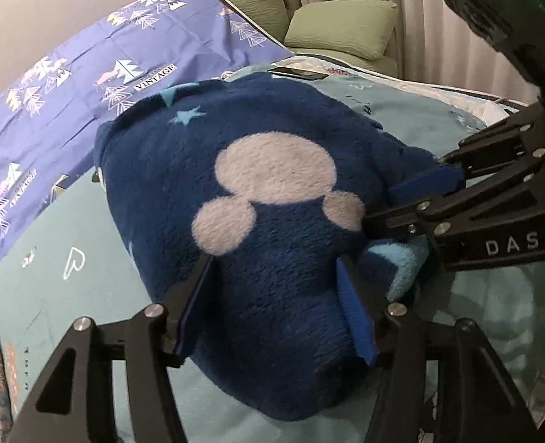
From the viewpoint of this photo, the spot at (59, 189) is 19.0 inches away.
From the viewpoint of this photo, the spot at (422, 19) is 27.3 inches away.
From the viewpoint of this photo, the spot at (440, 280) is 5.6 inches away.
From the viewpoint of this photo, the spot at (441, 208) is 3.5 inches away.
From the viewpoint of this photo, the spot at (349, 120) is 6.7 inches away.
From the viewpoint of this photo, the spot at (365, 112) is 11.8 inches away.
